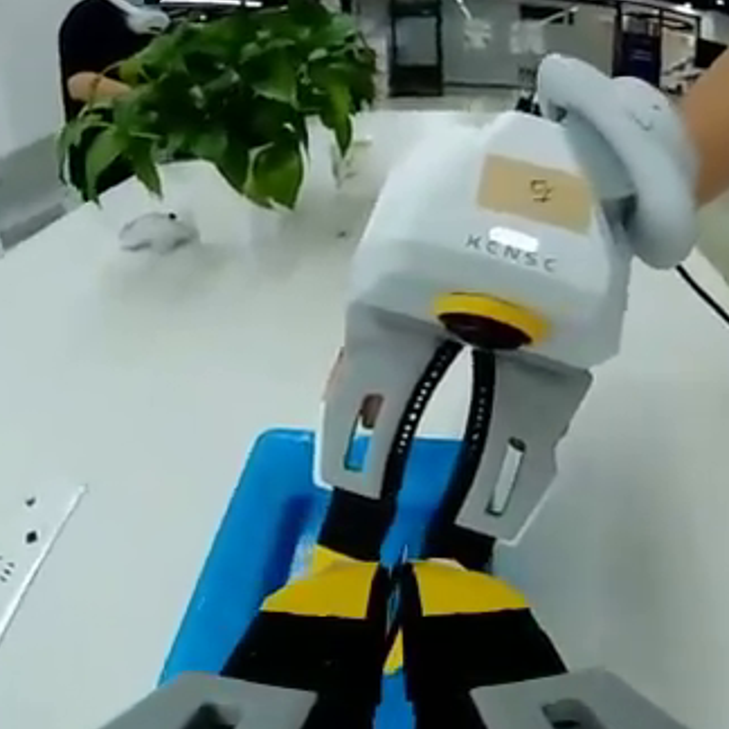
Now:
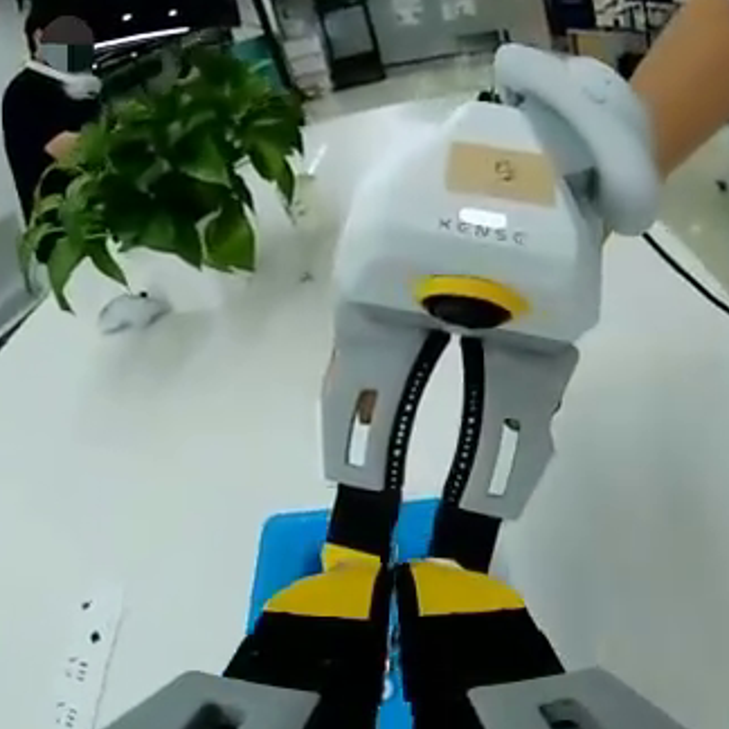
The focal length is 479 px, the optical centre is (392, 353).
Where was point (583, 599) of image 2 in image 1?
[593, 590]
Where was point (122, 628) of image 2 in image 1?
[63, 532]
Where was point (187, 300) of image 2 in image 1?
[216, 231]
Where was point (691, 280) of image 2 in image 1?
[725, 313]
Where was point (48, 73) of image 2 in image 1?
[116, 2]
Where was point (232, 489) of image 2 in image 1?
[224, 411]
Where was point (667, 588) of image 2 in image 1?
[681, 593]
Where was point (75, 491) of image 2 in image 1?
[53, 387]
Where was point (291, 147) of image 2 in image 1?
[358, 100]
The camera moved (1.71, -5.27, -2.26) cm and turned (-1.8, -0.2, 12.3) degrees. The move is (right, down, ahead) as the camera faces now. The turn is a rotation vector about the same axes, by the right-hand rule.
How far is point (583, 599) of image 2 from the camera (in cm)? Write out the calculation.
Same point in image 1: (593, 590)
Lens distortion: too large to triangulate
Estimated depth ≈ 23.9 cm
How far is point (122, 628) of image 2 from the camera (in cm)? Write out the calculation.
Same point in image 1: (63, 532)
Lens distortion: too large to triangulate
Estimated depth ≈ 26.9 cm
